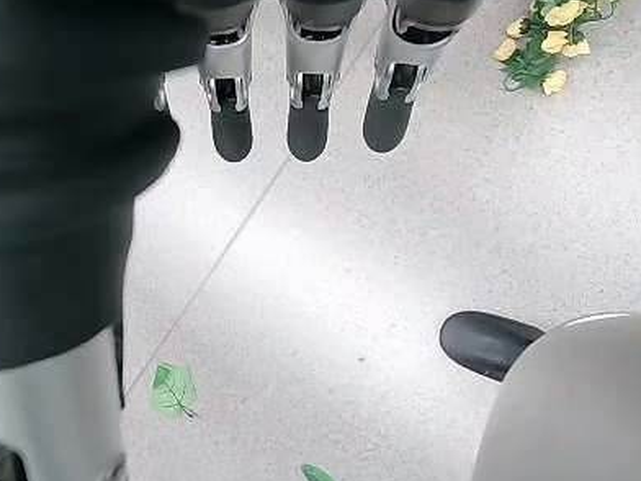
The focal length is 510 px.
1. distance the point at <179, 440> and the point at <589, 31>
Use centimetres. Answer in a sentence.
The distance of the point at <179, 440> from the point at <589, 31> is about 70.7 centimetres.
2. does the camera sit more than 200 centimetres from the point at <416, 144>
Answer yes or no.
No
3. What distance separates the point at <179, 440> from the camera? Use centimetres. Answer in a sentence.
The distance between the lens and the point at <179, 440> is 68.4 centimetres.
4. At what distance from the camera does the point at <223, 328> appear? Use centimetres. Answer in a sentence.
The point at <223, 328> appears at a camera distance of 69.4 centimetres.
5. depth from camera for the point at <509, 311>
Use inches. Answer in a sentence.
The camera is separated from the point at <509, 311> by 23.8 inches.
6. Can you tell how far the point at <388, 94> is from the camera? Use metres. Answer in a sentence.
From where the picture was taken, the point at <388, 94> is about 0.170 metres away.
